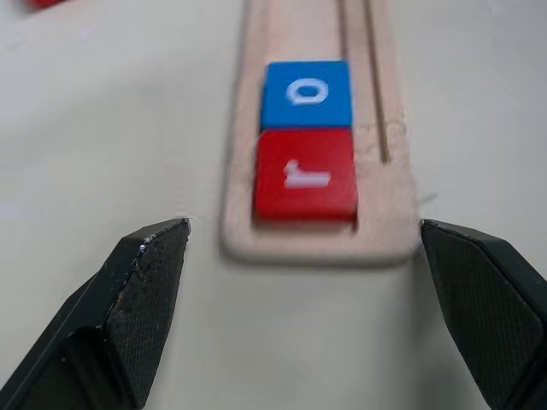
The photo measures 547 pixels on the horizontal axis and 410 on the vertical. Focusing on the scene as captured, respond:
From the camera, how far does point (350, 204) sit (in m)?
0.098

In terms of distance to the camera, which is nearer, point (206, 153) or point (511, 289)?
point (511, 289)

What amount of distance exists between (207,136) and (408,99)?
0.075 metres

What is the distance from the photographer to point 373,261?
0.325ft

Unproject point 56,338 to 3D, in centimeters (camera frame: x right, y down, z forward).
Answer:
(-3.6, 2.2, 5.6)

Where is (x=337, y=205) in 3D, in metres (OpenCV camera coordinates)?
(0.019, 0.000, 0.098)

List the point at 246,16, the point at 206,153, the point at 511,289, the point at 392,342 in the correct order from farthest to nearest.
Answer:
the point at 246,16
the point at 206,153
the point at 392,342
the point at 511,289

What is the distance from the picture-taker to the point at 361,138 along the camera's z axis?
11.6 centimetres

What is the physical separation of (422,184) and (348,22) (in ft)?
0.271

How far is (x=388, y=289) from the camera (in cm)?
9.8

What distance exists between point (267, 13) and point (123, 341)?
0.147 metres

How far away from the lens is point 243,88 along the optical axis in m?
0.131

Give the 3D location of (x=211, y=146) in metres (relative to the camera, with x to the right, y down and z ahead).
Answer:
(-0.022, -0.022, 0.122)

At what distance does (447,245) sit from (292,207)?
0.042 m

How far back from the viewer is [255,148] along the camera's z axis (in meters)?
0.115

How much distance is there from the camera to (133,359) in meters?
0.066

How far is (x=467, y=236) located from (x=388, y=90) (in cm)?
6.8

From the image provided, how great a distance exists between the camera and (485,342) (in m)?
0.070

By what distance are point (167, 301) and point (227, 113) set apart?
0.075 metres

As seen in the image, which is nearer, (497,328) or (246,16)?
(497,328)

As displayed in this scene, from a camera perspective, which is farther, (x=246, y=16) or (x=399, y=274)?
(x=246, y=16)

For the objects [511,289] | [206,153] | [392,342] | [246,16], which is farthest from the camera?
[246,16]

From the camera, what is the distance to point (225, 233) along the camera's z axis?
0.104 m
